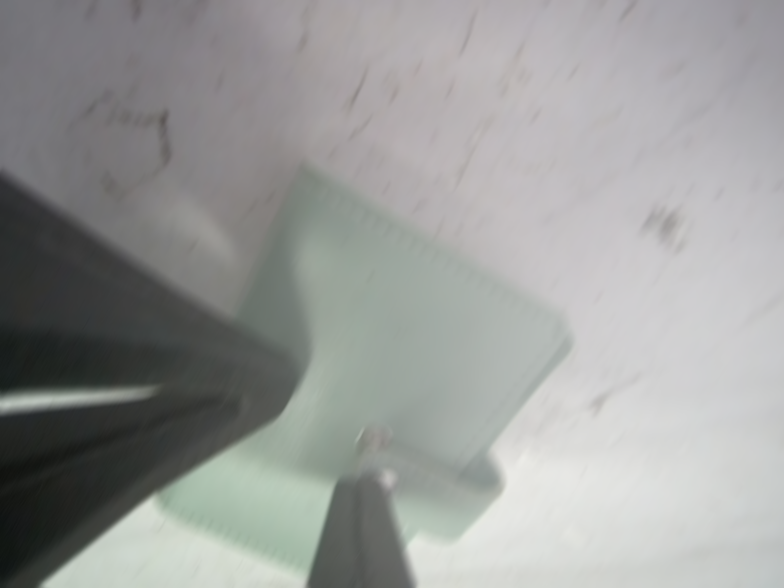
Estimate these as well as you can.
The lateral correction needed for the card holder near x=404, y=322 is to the right.
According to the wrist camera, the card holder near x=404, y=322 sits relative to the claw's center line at 43 millimeters up.
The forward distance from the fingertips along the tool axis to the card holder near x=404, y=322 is 13 millimeters.
